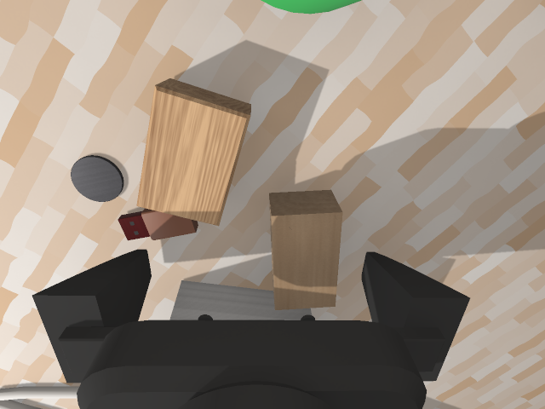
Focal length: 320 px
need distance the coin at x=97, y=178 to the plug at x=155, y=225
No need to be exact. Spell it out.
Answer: three centimetres
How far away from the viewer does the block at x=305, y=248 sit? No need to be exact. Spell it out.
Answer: fourteen centimetres
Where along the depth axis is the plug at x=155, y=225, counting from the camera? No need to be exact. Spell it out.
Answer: fifteen centimetres
